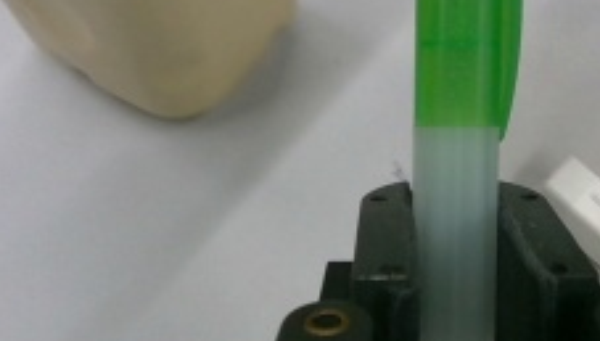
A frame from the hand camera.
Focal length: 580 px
Tell me how far into the scene point (368,270) sits, measured from the camera.
Options: 3.0 inches | 5.0 inches | 1.1 inches | 1.8 inches
3.0 inches

i need the depth for point (167,9)
Options: 3.5 inches | 6.7 inches | 12.9 inches | 24.9 inches
6.7 inches

Depth estimate for point (83,88), please.
Options: 9.4 inches | 15.7 inches | 5.7 inches | 3.4 inches
9.4 inches

Taking 4 inches as the threshold, is point (3,286) beyond it from the camera?
Options: Yes | No
Yes

Which is farther from the spot the photo was taken from, point (529,144) or point (471,260)?
Options: point (471,260) | point (529,144)
point (529,144)

What's the z-distance of point (75,289) from the camera?
Options: 12.5 inches | 7.9 inches | 19.6 inches | 30.9 inches
7.9 inches

